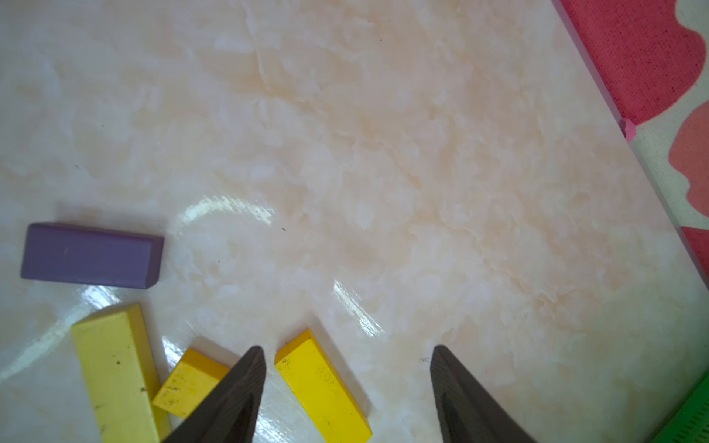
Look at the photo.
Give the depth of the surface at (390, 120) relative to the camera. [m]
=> Around 0.196 metres.
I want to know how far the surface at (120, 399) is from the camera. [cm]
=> Somewhere near 14.9 centimetres.
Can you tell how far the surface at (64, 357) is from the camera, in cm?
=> About 15.3 centimetres from the camera.
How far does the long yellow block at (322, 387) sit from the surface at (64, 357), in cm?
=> Just about 16.2 centimetres.
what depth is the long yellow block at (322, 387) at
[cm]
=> 17.4 centimetres from the camera.
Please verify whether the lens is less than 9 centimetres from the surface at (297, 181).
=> No
